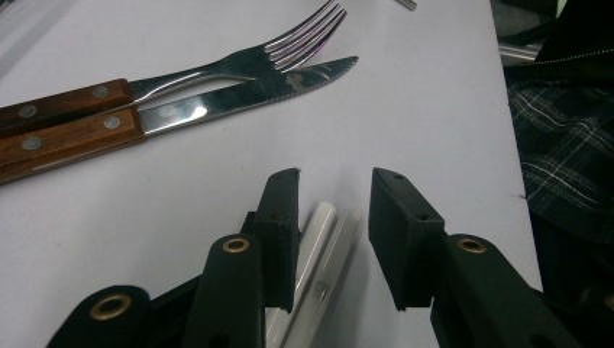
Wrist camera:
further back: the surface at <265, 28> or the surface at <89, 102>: the surface at <265, 28>
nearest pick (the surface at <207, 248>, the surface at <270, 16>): the surface at <207, 248>
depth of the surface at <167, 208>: 0.120 m
